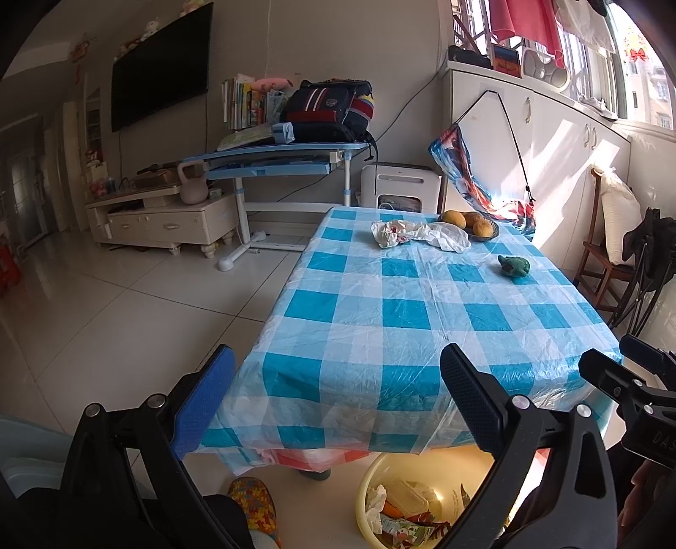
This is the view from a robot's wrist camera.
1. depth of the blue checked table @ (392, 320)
11.2 inches.
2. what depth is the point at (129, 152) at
59.8 inches.
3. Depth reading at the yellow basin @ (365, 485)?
9.8 inches.
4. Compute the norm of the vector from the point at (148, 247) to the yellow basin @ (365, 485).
75.0 inches.
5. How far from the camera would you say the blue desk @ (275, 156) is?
37.7 inches.
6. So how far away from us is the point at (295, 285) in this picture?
13.6 inches.
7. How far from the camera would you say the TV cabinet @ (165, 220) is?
49.8 inches.
